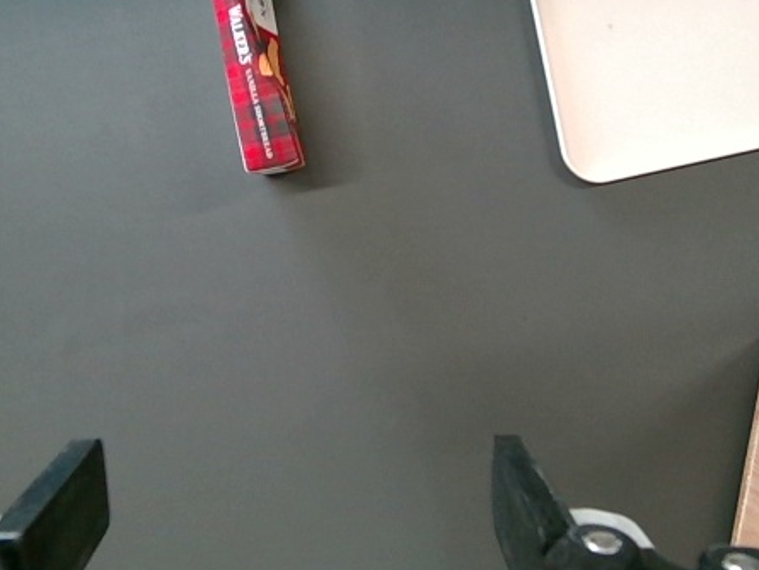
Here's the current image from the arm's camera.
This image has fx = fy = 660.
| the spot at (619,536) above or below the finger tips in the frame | below |
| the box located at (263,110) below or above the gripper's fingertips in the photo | above |
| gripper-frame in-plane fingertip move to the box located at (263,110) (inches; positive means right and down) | [-1.8, -3.3] |
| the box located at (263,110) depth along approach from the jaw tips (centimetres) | 36.4 |
